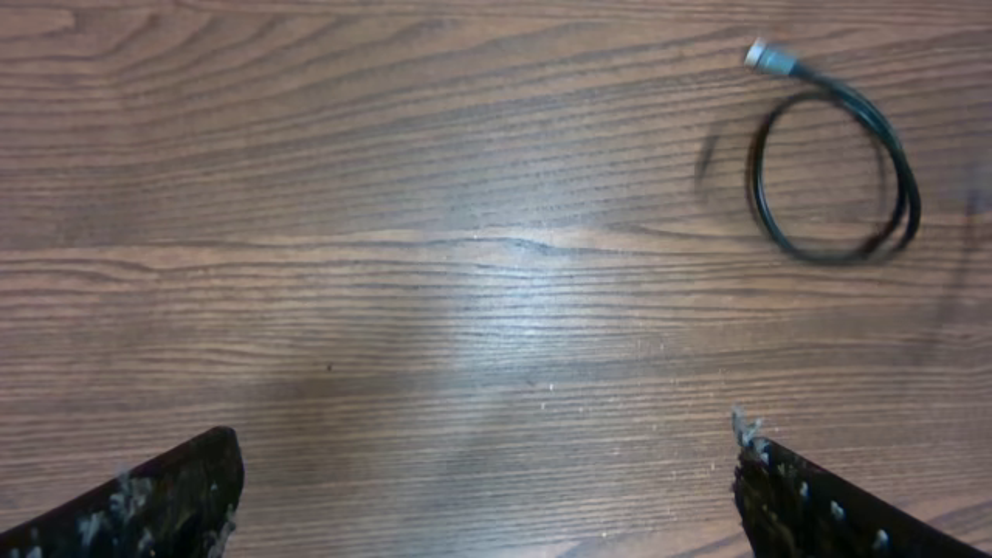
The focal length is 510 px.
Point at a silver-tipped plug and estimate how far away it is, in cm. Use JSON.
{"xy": [766, 59], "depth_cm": 29.9}
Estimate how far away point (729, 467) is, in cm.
26.9
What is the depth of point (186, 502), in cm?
7.9
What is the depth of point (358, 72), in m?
0.27
